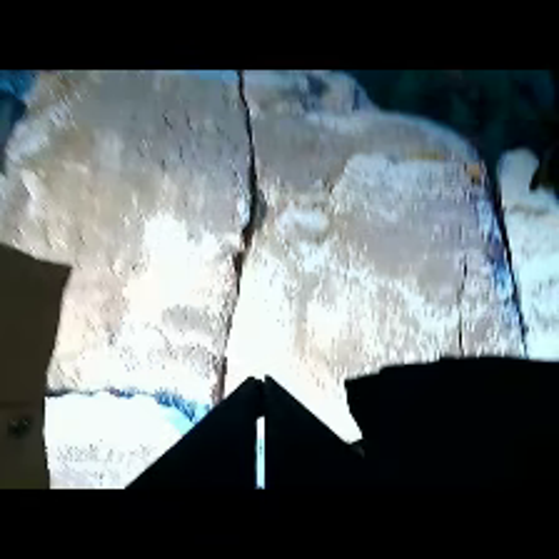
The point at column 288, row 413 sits 13.7 cm from the camera.
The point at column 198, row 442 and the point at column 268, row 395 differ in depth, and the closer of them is the point at column 198, row 442.
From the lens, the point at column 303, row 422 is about 13.1 cm away.
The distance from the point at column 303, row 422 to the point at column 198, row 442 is 2.5 cm.
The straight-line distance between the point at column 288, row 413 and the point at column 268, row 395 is 1.4 cm.
